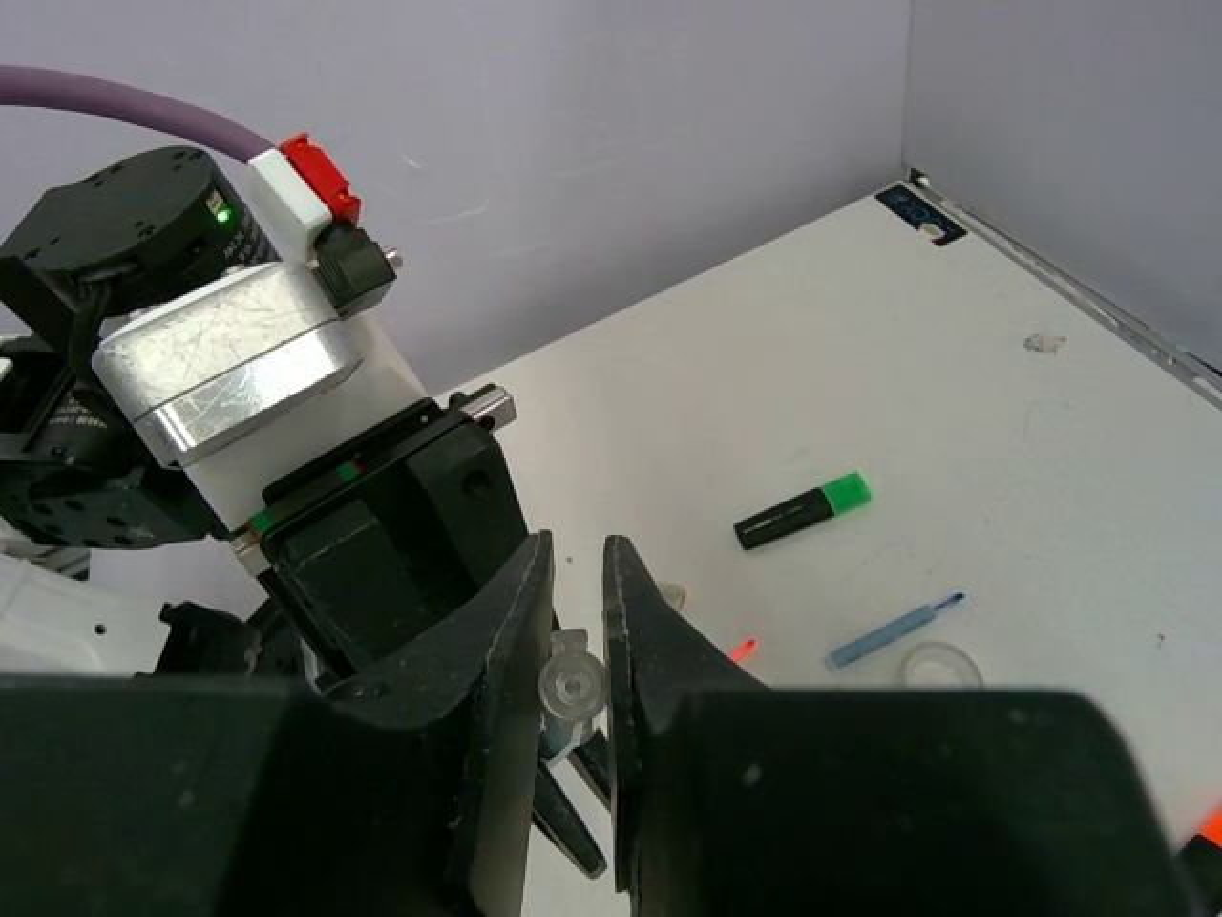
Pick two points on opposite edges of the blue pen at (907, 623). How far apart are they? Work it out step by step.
Physical size: about 10.8 cm
Edge pixels: (827, 664), (964, 595)
Apparent size = sqrt((964 - 827)^2 + (664 - 595)^2) = 153 px
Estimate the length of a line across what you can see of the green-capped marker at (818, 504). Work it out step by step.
Physical size: about 10.7 cm
Edge pixels: (739, 540), (866, 484)
Apparent size = sqrt((866 - 739)^2 + (540 - 484)^2) = 139 px
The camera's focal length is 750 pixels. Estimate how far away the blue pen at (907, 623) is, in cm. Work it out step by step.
Depth = focal length * physical size / apparent size = 750 * 10.8 / 153 = 52.9 cm
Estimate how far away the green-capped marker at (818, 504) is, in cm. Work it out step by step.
Depth = focal length * physical size / apparent size = 750 * 10.7 / 139 = 57.7 cm
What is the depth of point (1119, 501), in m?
0.53
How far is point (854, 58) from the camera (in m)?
0.72
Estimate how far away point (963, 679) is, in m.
0.48
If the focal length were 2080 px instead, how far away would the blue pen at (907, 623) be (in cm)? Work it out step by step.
Depth = focal length * physical size / apparent size = 2080 * 10.8 / 153 = 146.8 cm
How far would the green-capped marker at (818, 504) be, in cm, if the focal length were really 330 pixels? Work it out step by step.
Depth = focal length * physical size / apparent size = 330 * 10.7 / 139 = 25.4 cm
